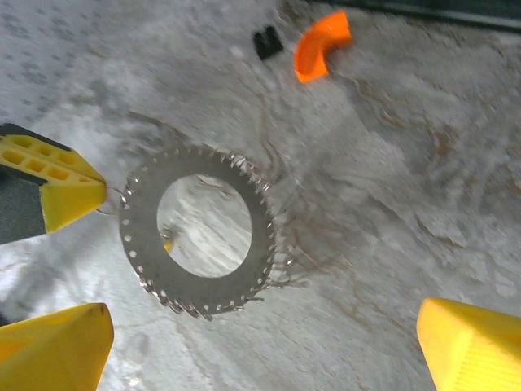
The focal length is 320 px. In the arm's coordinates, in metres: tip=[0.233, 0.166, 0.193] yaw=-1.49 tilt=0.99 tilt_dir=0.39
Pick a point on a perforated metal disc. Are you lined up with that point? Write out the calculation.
Perforated metal disc: pixel (181, 289)
Spot straight below the gripper: (367, 341)
Gap right in the picture ≈ -0.108 m
Gap up in the picture ≈ 0.034 m
Picture right, in the arm's axes = (cos(yaw), sin(yaw)) = (cos(-1.49), sin(-1.49)) = (0.081, -0.997)
Picture up, in the arm's axes = (-sin(yaw), cos(yaw)) = (0.997, 0.081)
Move = gap right * picture right + gap up * picture up = -0.108 * (0.081, -0.997) + 0.034 * (0.997, 0.081) = (0.025, 0.110) m
New position = tip + move = (0.233, 0.166) + (0.025, 0.110) = (0.258, 0.276) m
Distance to move = sqrt(0.025^2 + 0.110^2) = 0.113 m
Lined up (within 0.02 m)? 0.113 >= 0.02, so no
